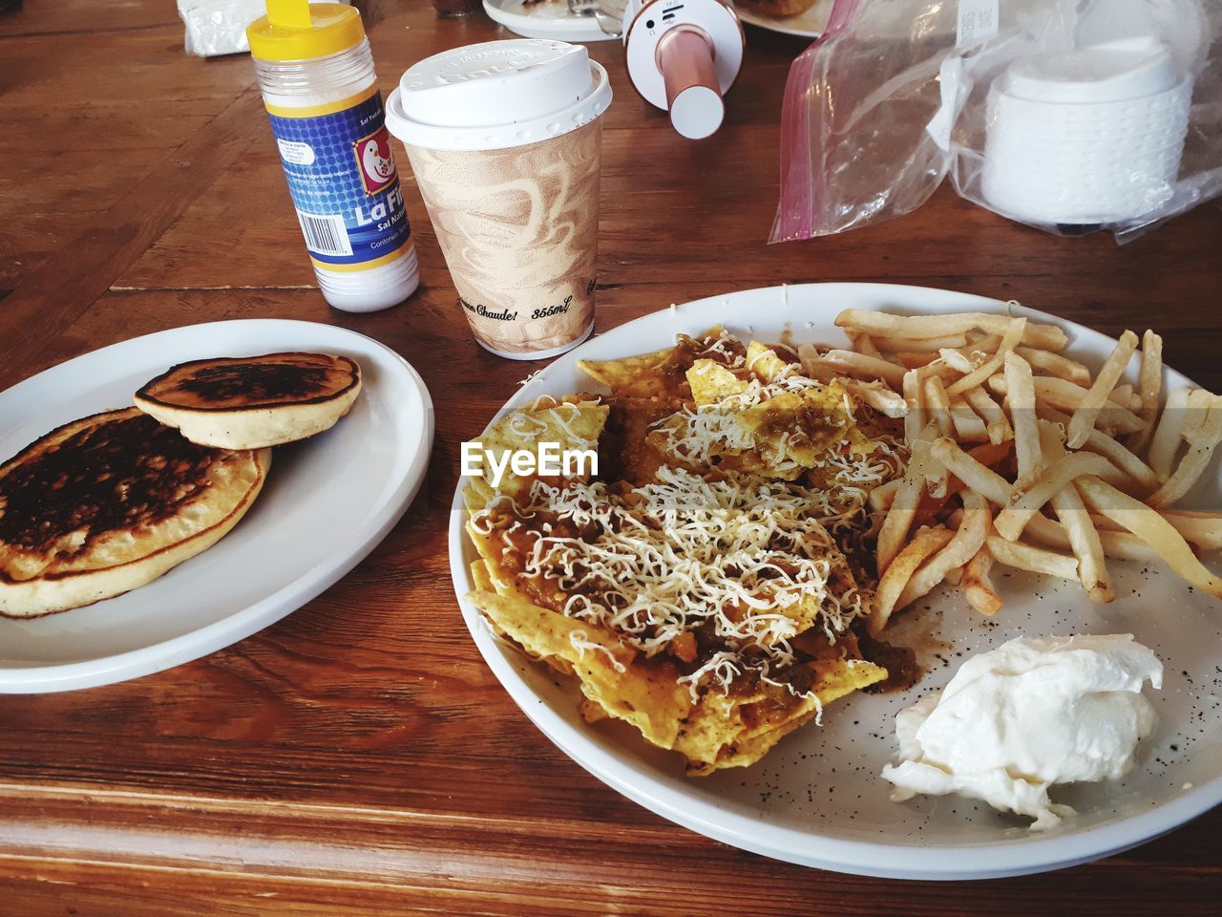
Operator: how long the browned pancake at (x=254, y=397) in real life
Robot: Approx. 90 mm
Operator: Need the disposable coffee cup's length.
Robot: Approx. 128 mm
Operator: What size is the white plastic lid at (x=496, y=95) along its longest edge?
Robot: Approx. 85 mm
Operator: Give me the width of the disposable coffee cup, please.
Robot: Approx. 72 mm
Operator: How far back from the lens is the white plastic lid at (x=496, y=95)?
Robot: Approx. 436 mm
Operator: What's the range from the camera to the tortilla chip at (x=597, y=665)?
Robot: Approx. 367 mm
